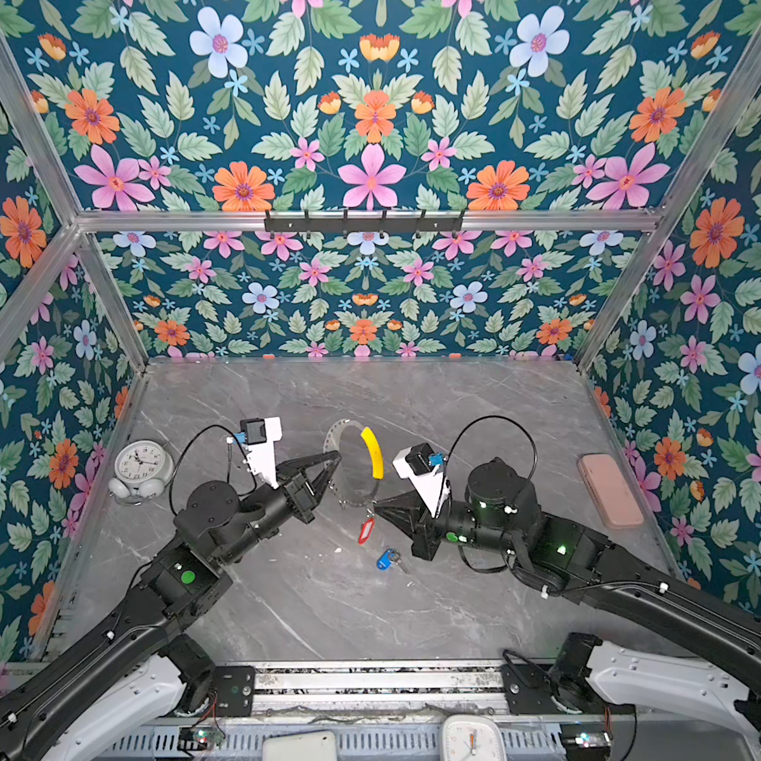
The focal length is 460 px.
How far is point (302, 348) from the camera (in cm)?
124.5
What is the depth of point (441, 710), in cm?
74.0
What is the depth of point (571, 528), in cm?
53.7
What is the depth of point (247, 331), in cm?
119.6
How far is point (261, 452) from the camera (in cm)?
59.3
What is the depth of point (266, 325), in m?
1.184
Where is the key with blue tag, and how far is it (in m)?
(384, 560), 0.895 m
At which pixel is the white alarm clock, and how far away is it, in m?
(143, 469), 0.973 m
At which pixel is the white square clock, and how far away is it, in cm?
(482, 734), 69.3 cm
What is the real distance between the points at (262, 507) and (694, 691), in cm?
53.4
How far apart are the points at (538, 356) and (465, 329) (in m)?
0.238
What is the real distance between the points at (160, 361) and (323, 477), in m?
0.813
